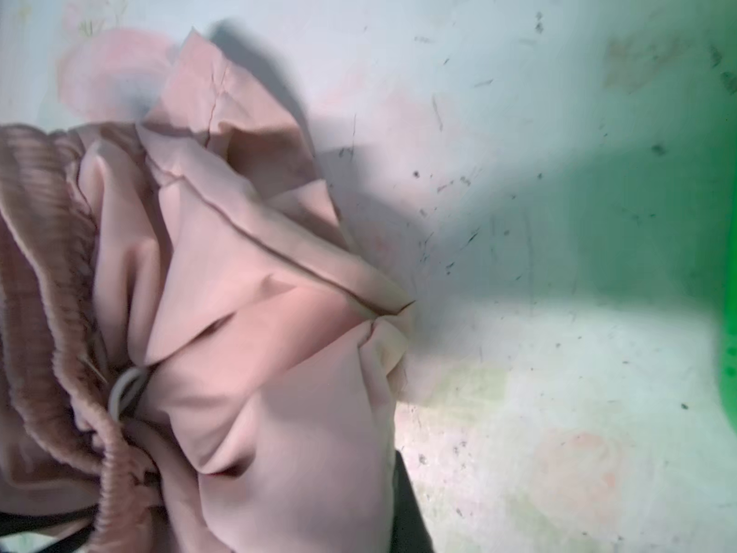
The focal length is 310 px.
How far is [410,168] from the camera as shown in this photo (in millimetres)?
173

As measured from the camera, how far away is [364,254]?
0.599 ft

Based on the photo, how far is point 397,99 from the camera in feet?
0.574

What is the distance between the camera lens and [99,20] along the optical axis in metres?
0.264

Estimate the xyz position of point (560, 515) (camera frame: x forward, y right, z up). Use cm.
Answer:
(14.8, 9.5, -11.1)

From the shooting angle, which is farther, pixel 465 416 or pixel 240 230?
pixel 465 416

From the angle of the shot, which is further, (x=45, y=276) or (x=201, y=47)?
(x=201, y=47)

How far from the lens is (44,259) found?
14.7 centimetres

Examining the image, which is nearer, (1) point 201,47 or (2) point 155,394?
(2) point 155,394

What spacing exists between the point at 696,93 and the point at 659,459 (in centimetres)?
15.0

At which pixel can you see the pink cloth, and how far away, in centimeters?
(263, 334), 14.6 centimeters

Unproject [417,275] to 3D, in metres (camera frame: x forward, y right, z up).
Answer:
(0.172, 0.028, 0.000)

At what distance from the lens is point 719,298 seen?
0.415ft

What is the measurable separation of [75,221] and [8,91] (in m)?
0.287

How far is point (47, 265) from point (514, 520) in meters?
0.254

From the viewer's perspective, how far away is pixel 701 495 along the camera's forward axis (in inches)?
5.06

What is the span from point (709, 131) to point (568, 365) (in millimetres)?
110

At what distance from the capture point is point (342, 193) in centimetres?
18.7
